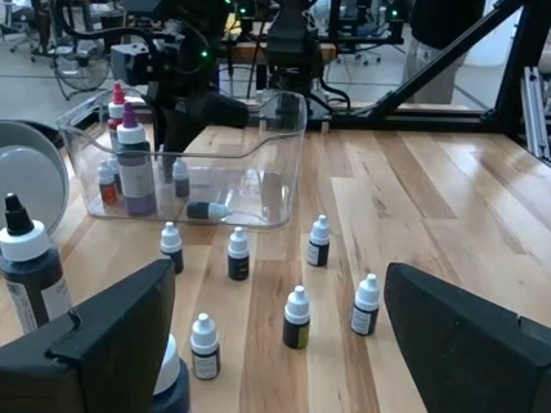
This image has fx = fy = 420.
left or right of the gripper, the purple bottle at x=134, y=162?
left
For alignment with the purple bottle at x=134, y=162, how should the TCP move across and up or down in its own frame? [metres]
left 0.131, down 0.045
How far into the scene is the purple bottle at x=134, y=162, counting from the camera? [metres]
0.431
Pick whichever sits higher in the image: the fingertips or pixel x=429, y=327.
the fingertips
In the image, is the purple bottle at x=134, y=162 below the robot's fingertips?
no
